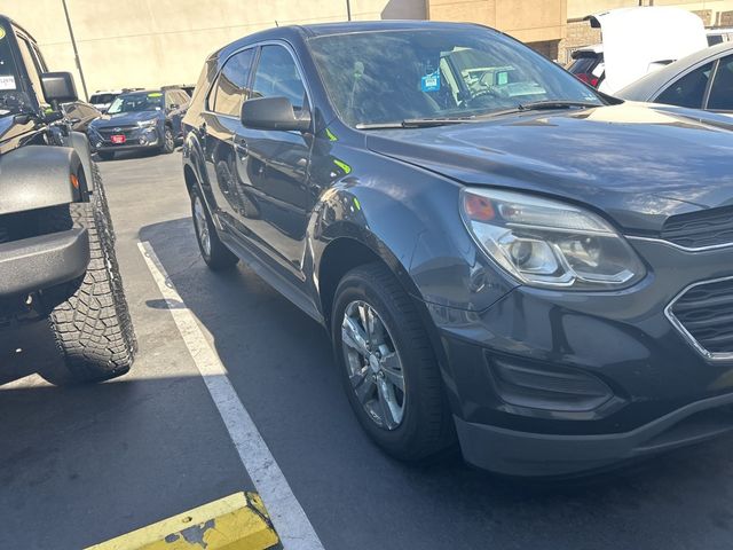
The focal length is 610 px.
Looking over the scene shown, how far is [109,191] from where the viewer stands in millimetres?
10461

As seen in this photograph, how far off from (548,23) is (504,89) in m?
35.3

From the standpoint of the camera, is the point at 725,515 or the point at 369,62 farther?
the point at 369,62

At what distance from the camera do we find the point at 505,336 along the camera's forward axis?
71.6 inches

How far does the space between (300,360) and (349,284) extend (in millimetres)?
1177

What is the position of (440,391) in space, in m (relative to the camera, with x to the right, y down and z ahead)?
(0.26, 0.41, 2.18)

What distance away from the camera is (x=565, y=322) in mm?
1760

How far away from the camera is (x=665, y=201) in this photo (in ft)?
5.87

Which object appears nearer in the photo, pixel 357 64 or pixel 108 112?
pixel 357 64

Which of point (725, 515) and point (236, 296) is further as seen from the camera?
point (236, 296)

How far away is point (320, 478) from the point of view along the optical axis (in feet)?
8.20

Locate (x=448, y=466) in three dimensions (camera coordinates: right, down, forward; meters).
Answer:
(0.33, 0.78, 2.50)

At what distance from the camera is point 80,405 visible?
10.5ft

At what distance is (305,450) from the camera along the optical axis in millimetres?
2688

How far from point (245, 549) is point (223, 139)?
8.91 ft

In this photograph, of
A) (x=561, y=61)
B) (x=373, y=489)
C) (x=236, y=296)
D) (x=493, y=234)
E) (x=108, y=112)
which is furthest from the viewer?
(x=561, y=61)

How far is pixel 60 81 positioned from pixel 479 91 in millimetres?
2937

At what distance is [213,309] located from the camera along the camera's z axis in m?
4.48

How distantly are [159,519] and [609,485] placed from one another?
67.2 inches

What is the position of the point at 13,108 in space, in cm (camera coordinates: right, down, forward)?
(-233, -110, 404)

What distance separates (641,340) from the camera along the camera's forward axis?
1728mm

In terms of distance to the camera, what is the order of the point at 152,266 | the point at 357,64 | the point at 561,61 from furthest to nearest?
1. the point at 561,61
2. the point at 152,266
3. the point at 357,64

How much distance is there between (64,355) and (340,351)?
4.94 ft
